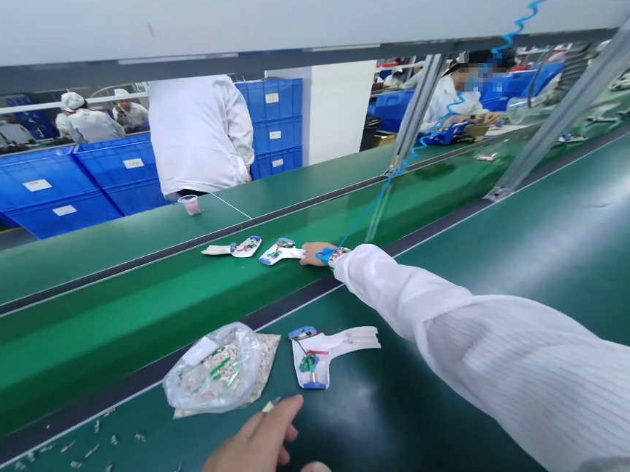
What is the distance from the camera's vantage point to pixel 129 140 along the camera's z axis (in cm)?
140.5

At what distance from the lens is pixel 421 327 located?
0.836 ft

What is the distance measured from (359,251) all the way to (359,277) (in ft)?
0.22

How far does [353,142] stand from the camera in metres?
2.54

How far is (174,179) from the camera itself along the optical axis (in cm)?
97.2

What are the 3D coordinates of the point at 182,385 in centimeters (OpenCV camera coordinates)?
(-17.9, 27.1, 27.3)

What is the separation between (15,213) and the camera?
40.87 inches

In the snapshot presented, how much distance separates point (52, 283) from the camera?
0.42 m

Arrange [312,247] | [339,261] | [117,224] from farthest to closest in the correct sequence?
[117,224] > [312,247] > [339,261]

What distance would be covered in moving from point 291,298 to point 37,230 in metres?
1.95

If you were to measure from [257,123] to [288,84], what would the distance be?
37.5 centimetres

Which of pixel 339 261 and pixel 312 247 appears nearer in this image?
pixel 339 261

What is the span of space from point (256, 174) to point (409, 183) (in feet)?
4.20

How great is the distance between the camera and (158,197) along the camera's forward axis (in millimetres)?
1467

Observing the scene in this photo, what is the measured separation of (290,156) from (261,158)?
0.30 metres

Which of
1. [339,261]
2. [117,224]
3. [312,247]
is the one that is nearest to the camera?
[339,261]

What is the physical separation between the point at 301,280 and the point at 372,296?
0.20m

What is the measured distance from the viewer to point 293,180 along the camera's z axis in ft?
4.49

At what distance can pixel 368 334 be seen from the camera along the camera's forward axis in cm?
38.9

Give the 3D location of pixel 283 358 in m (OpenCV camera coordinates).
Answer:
(-0.051, 0.259, 0.357)

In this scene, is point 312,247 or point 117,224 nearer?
point 312,247

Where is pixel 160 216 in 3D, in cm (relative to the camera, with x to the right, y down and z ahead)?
(-56.0, -9.8, 73.7)

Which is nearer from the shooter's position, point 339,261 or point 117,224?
point 339,261
